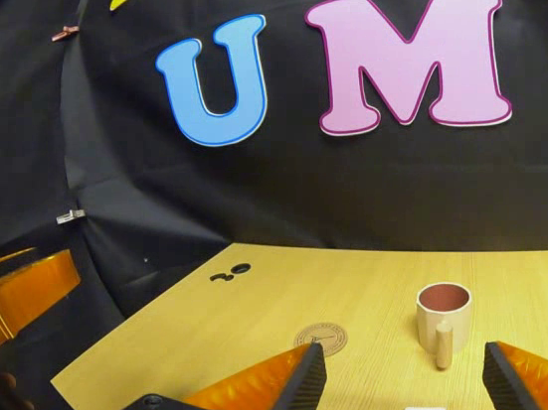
<question>Out of the spot at pixel x=126, y=217 and the spot at pixel x=204, y=372, which is closer in?</question>
<answer>the spot at pixel x=204, y=372</answer>
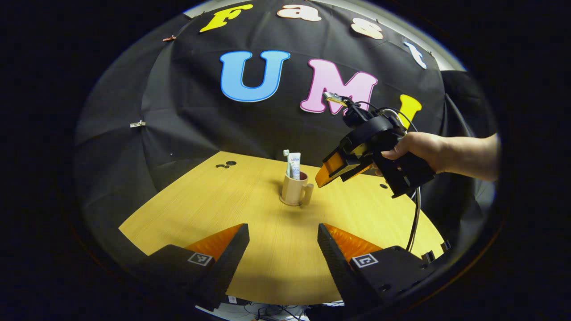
<question>Out of the spot at pixel x=193, y=119 and the spot at pixel x=228, y=257, which is closer in?</question>
<answer>the spot at pixel x=228, y=257</answer>
